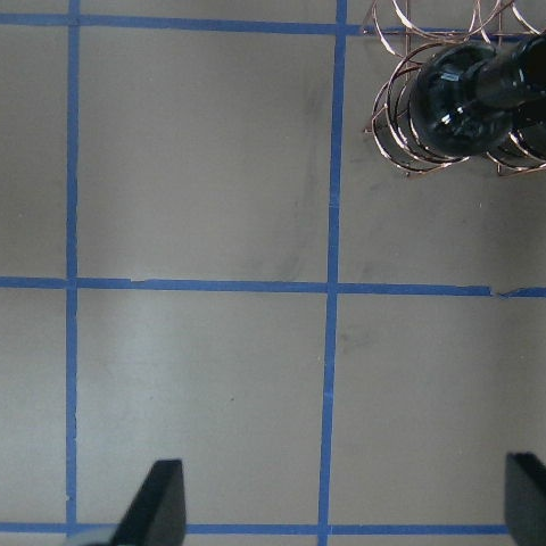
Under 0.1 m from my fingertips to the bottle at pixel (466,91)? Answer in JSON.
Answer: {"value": false}
